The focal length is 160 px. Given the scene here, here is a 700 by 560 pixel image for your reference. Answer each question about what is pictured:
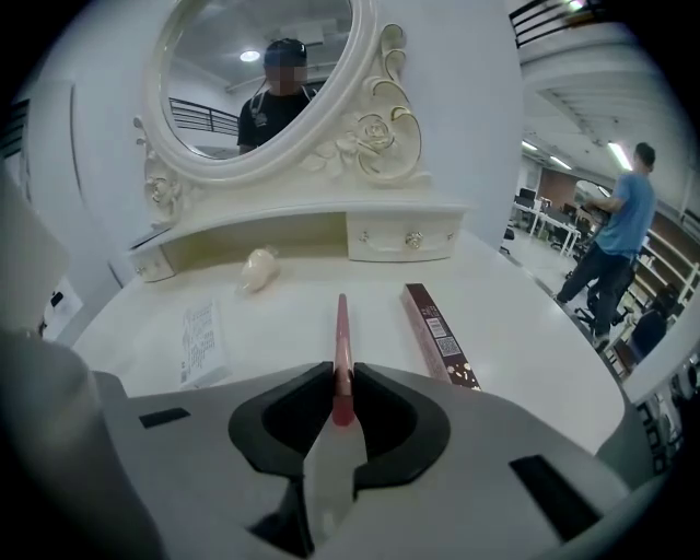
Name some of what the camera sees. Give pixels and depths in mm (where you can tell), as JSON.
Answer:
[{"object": "slim pink makeup pencil", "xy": [340, 329]}, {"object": "long brown box", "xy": [438, 329], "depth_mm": 117}]

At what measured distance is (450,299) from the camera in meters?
0.17

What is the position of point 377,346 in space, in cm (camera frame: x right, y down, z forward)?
(2.5, 5.4, 13.2)

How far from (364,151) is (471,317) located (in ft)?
0.97

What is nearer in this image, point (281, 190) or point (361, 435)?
point (361, 435)

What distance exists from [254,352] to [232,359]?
0.02 meters

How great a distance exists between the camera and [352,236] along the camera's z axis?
0.749ft

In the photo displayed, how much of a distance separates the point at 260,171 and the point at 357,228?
220 mm

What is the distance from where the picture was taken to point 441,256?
0.775 ft

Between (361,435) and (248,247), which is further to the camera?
(248,247)

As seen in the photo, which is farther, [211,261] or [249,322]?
[211,261]

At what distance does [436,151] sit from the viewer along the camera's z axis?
0.24 m

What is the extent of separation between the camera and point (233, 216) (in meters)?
0.20

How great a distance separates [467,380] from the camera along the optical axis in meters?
0.08

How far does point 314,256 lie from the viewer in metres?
0.27

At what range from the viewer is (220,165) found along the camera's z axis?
23.4cm

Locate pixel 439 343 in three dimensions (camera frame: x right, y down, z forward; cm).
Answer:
(6.6, 4.5, 10.7)

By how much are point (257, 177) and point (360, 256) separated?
24.9 centimetres
